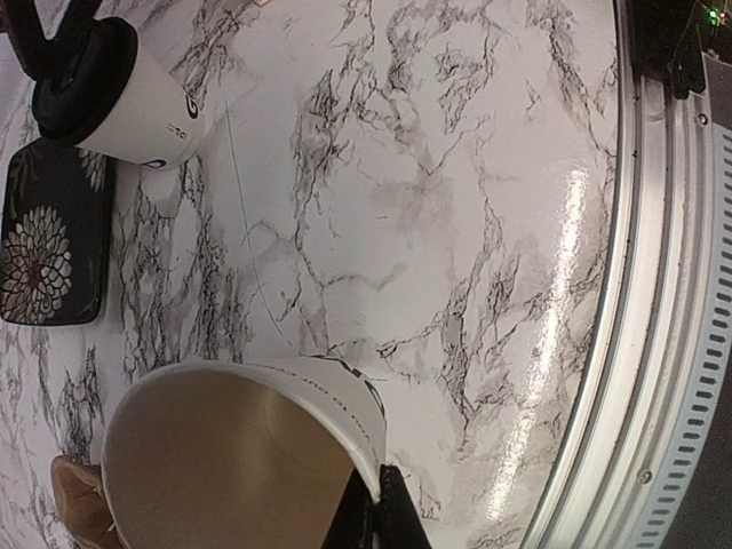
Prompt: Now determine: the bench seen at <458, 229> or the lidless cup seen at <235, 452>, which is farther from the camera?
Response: bench

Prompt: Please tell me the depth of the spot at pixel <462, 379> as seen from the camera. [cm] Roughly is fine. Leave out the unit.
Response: 23

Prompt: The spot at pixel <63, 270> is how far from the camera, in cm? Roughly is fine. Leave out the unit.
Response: 28

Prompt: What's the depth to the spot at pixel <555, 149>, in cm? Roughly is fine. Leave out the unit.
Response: 23

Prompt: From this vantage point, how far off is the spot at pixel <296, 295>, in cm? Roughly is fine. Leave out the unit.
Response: 25

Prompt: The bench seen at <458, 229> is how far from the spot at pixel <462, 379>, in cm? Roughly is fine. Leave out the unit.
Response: 9

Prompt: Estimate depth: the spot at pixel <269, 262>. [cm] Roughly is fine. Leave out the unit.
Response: 26

